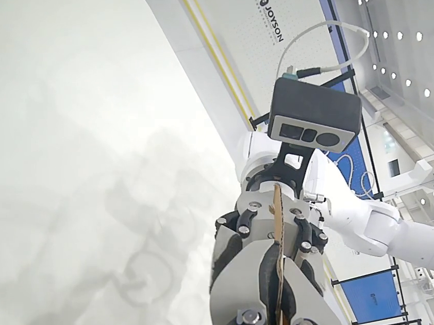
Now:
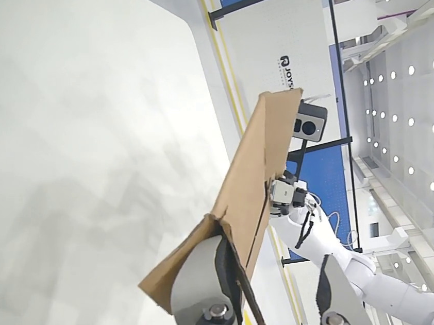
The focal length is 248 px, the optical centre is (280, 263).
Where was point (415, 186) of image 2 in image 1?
[433, 109]
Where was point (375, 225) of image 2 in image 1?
[394, 162]
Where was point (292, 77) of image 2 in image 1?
[275, 16]
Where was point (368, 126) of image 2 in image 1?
[371, 51]
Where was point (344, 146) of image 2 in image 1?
[347, 81]
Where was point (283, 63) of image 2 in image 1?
[262, 2]
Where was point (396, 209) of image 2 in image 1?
[416, 140]
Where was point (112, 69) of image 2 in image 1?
[60, 76]
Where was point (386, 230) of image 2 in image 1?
[407, 166]
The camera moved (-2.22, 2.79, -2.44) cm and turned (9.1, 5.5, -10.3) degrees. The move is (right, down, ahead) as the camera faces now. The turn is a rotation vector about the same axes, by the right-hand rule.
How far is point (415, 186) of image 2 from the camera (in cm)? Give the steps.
Same point in image 1: (433, 109)
Lens distortion: too large to triangulate
Depth by eye ≈ 592.1 cm
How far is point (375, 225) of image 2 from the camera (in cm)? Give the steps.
Same point in image 1: (394, 162)
Lens distortion: small
Without the rotation = (394, 162) rotated by (-9.1, -5.5, 10.3) degrees = (374, 226)
Disparity in x = 374 − 375 = -1 px, too small to triangulate
Depth by eye ≈ 642.9 cm
